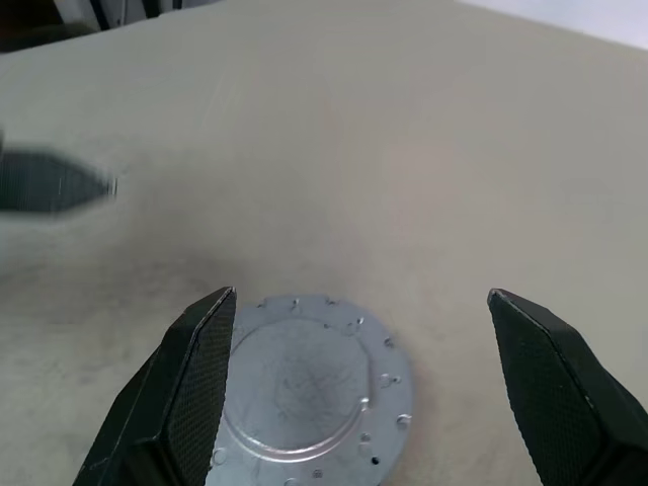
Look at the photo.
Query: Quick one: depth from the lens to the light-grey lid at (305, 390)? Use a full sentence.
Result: Looking through the camera, the light-grey lid at (305, 390) is about 142 millimeters away.
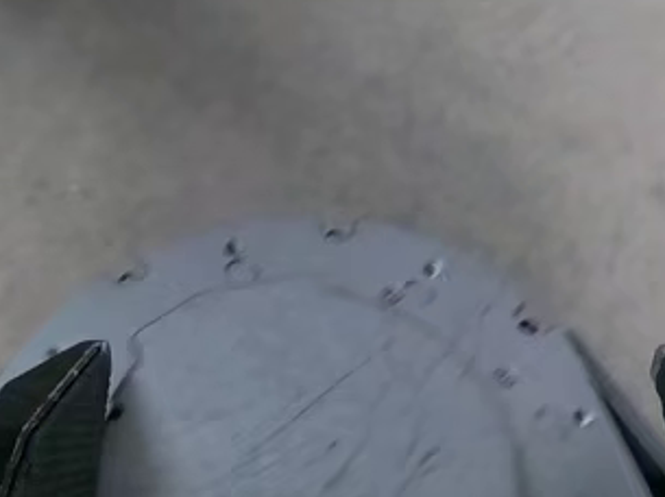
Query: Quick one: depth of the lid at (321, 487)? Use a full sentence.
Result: Looking through the camera, the lid at (321, 487) is about 95 millimeters away.
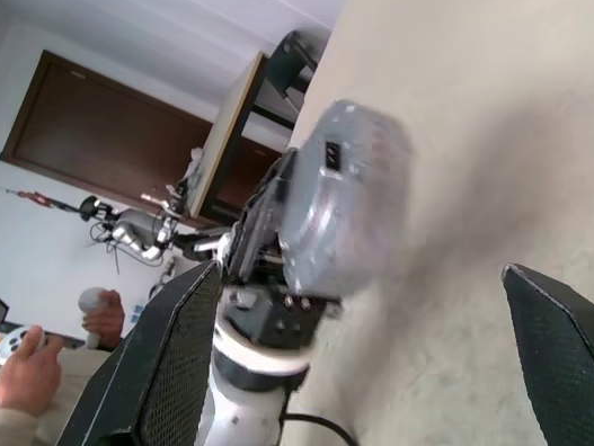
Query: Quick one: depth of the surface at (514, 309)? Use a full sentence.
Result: Looking through the camera, the surface at (514, 309) is about 98 millimeters away.
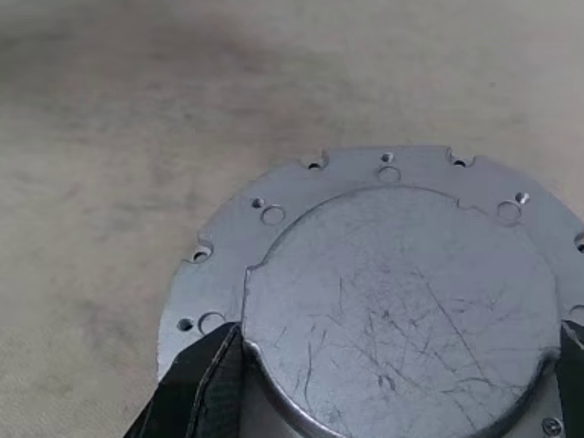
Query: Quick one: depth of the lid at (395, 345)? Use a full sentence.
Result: Looking through the camera, the lid at (395, 345) is about 97 millimeters away.
